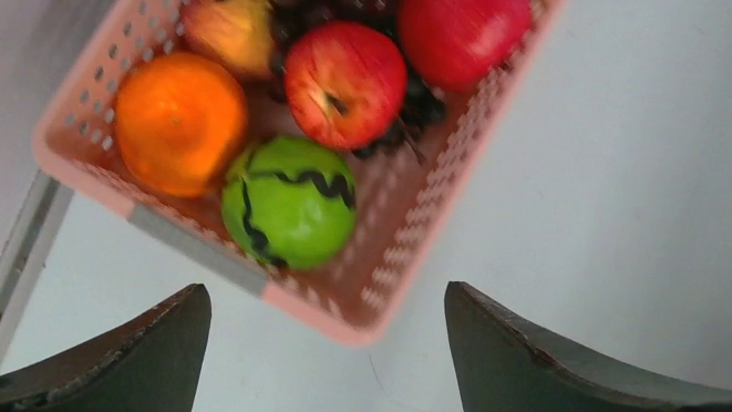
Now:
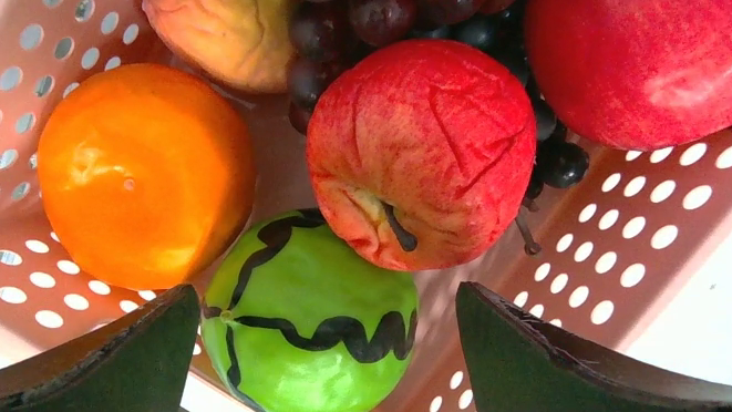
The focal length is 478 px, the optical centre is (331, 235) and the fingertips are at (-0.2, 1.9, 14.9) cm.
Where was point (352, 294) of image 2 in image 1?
[316, 158]
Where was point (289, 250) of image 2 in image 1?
[277, 141]
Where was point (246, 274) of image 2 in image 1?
[253, 154]
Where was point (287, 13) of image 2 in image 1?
[267, 23]
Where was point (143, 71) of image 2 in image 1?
[186, 54]
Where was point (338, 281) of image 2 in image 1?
[307, 153]
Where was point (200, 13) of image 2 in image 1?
[221, 21]
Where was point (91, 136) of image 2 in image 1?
[156, 87]
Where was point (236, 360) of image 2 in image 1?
[249, 203]
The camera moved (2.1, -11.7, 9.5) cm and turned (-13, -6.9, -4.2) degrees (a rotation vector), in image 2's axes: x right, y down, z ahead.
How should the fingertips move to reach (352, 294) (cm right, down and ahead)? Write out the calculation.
Match in image 1: (316, 158)
Lens distortion: small
With the camera's turn undone = (316, 158) rotated by (13, 6.9, 4.2) degrees = (385, 41)
Disparity in y = 41 - 294 = -253 px
Pixels from centre = 41 - 235 = -194 px
Depth = (focal length × move down - pixels from centre × move ahead) / disparity = (478 × (-11.7) - (-194) × 9.5) / (-253) = (-5592.6 - (-1843)) / (-253) = -3749.6 / (-253) = 14.8 cm
Right of the camera = (x - centre x) × depth / focal length = (352 - 331) × 14.8 / 478 = 0.7 cm
Down from the camera = (y - centre y) × depth / focal length = (294 - 235) × 14.8 / 478 = 1.8 cm
From the fingertips = (right, down, depth) - fingertips = (0.7, 1.8, 14.8) - (-0.2, 1.9, 14.9) = (0.9, -0.1, -0.1) cm
If I closed now, would that point be between the fingertips? yes
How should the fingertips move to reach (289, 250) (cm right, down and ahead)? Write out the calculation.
Match in image 1: (277, 141)
Lens distortion: small
With the camera's turn undone = (277, 141) rotated by (13, 6.9, 4.2) degrees = (345, 20)
Disparity in y = 20 - 250 = -230 px
Pixels from centre = 20 - 235 = -215 px
Depth = (focal length × move down - pixels from centre × move ahead) / disparity = (478 × (-11.7) - (-215) × 9.5) / (-230) = (-5592.6 - (-2042.5)) / (-230) = -3550.1 / (-230) = 15.4 cm
Right of the camera = (x - centre x) × depth / focal length = (289 - 331) × 15.4 / 478 = -1.4 cm
Down from the camera = (y - centre y) × depth / focal length = (250 - 235) × 15.4 / 478 = 0.5 cm
From the fingertips = (right, down, depth) - fingertips = (-1.4, 0.5, 15.4) - (-0.2, 1.9, 14.9) = (-1.2, -1.4, 0.5) cm
If I closed now, would that point be between the fingertips? maybe
